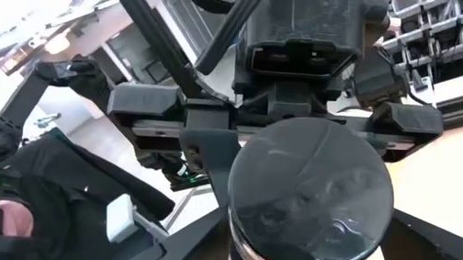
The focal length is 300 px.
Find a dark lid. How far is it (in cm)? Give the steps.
Pixel: (311, 205)
Opposite edges: (230, 196), (392, 196)
Size in the image = 392 - 230 = 162 px
Actual size ≈ 4.4 cm
Depth = focal length * actual size / size in the image = 300 * 4.4 / 162 = 8.1 cm
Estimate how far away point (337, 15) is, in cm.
11.6
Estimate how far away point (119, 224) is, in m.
1.052
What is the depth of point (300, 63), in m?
0.136
